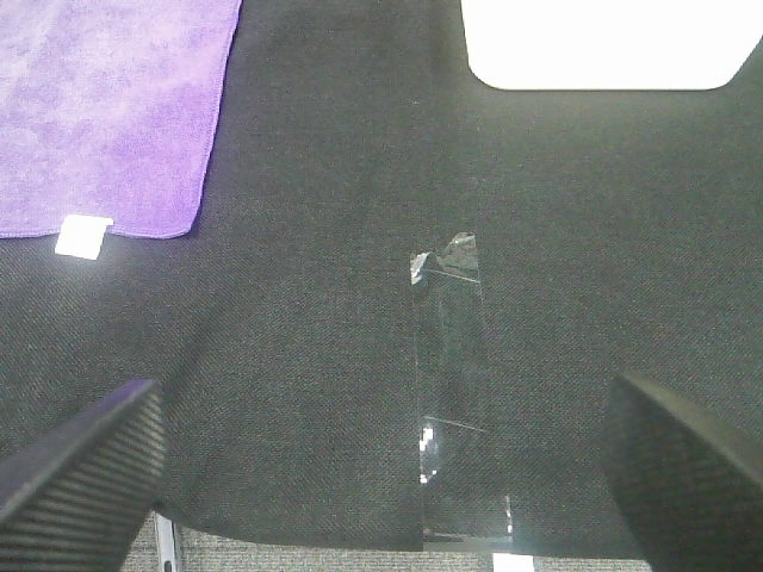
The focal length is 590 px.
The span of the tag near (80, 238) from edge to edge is 3 centimeters.
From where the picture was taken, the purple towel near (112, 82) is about 46 centimeters away.
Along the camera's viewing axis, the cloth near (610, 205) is 40 centimeters out.
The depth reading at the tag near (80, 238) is 38 centimeters.
